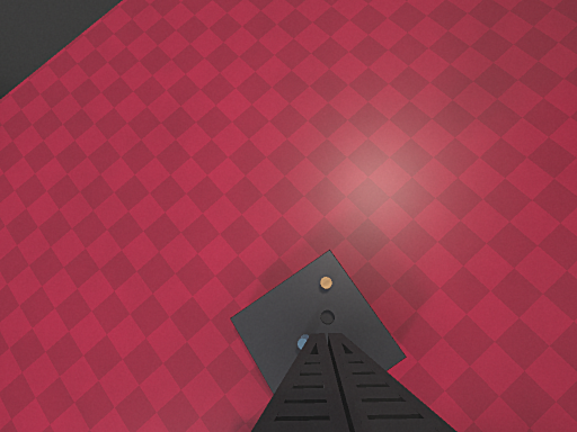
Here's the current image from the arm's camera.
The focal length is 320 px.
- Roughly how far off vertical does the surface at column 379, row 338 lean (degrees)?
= 90
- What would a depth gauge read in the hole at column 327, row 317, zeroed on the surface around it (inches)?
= 0.2
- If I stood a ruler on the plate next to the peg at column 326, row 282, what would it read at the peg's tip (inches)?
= 0.3
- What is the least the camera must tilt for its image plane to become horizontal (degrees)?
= 15
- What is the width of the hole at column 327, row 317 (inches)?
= 0.3
